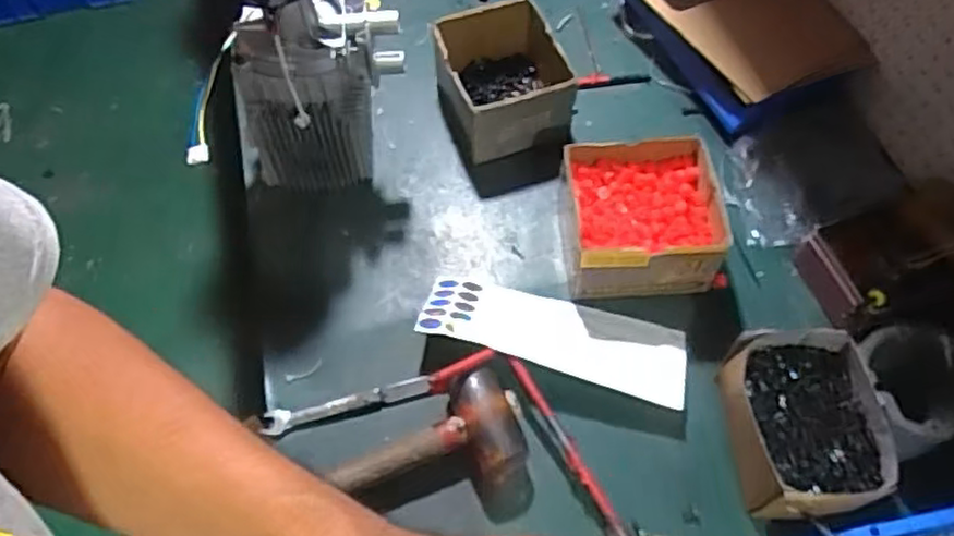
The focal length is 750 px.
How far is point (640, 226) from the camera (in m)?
0.74
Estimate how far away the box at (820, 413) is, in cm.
67.0
